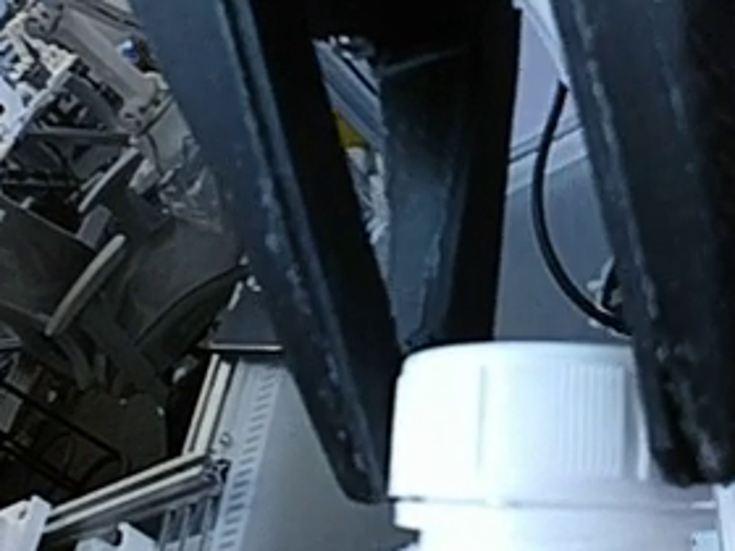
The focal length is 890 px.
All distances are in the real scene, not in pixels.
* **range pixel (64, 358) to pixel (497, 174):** 2004 millimeters
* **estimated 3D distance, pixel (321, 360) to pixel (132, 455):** 2734 millimeters
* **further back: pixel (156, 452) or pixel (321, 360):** Pixel (156, 452)
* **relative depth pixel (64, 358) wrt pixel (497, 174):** 1861 millimeters
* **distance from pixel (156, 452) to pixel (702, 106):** 2639 millimeters
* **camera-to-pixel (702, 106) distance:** 57 millimeters
